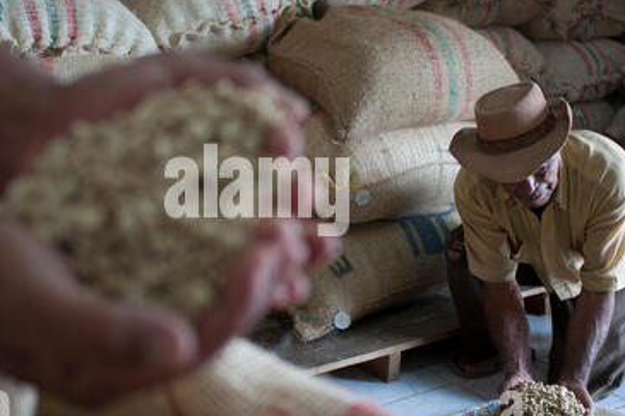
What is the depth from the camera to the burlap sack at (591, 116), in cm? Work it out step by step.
Opposite edges: (572, 109), (616, 109)
Real span parallel to the image plane ≈ 18.2 cm
Span in the image = 616 - 572 = 44 px
Focal length ≈ 730 px
Depth = focal length * real span / span in the image = 730 * 18.2 / 44 = 302.0 cm
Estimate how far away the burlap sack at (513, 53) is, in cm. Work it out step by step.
Opposite edges: (489, 26), (538, 82)
Real span parallel to the image plane ≈ 26.8 cm
Span in the image = sqrt((538 - 489)^2 + (82 - 26)^2) = 74 px
Depth = focal length * real span / span in the image = 730 * 26.8 / 74 = 264.4 cm
